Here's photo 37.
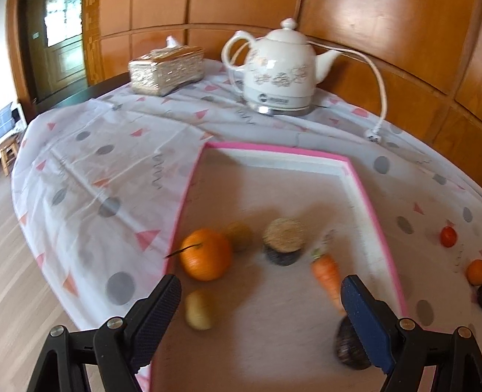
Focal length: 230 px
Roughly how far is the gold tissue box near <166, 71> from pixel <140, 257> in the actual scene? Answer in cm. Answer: 44.1
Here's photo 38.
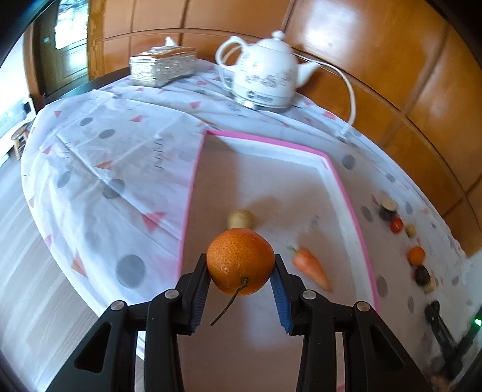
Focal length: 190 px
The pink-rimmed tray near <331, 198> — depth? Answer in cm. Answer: 24.0
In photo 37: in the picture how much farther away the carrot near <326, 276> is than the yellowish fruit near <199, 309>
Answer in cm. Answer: 3.2
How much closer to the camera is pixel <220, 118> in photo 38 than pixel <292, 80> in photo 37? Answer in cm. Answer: 6.6
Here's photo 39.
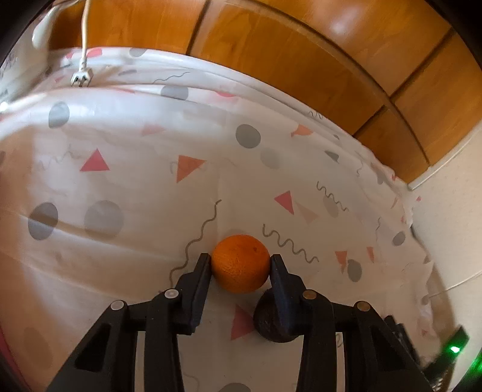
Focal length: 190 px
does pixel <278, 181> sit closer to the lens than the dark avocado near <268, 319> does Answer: No.
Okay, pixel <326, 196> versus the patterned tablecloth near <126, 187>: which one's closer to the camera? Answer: patterned tablecloth near <126, 187>
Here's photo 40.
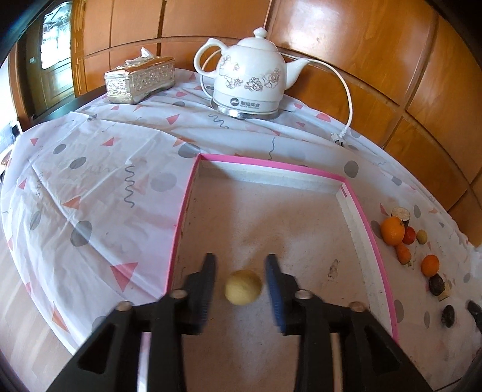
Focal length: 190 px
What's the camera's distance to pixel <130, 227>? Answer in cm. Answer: 15.3
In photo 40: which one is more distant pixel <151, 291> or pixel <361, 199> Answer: pixel <361, 199>
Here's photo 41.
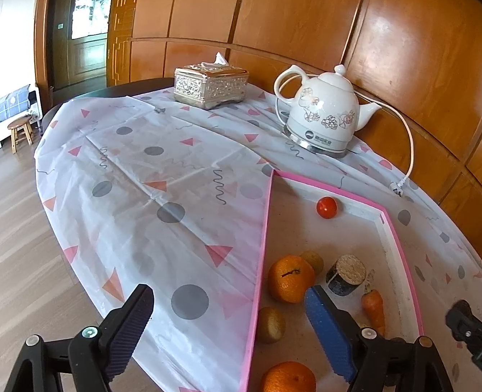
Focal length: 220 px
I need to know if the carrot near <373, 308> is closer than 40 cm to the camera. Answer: Yes.
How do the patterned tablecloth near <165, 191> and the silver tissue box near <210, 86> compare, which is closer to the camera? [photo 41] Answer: patterned tablecloth
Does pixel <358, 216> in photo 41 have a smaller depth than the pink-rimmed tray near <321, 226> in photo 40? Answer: No.
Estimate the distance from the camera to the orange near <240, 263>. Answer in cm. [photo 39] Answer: 10.3
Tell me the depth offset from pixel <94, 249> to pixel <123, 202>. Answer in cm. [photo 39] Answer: 2.4
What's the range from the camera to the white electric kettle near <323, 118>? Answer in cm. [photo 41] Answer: 39.6
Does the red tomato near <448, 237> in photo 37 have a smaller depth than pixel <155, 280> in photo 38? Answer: No.
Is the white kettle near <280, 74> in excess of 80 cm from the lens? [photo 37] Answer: No.
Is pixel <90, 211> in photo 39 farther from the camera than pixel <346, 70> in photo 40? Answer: No.
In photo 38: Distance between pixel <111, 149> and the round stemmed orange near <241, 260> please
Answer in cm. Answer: 25.4
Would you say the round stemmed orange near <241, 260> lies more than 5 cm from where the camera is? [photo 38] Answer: Yes.
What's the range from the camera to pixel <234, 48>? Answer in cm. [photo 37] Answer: 50.5
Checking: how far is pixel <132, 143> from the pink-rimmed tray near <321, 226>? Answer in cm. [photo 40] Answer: 28.3
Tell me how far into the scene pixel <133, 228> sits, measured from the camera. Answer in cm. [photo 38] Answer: 16.0
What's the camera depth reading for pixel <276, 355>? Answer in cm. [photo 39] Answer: 10.8
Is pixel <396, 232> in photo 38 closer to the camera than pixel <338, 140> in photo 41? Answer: Yes.
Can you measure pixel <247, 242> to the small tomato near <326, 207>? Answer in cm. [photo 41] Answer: 11.5
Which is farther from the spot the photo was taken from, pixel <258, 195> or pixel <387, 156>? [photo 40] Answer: pixel <387, 156>
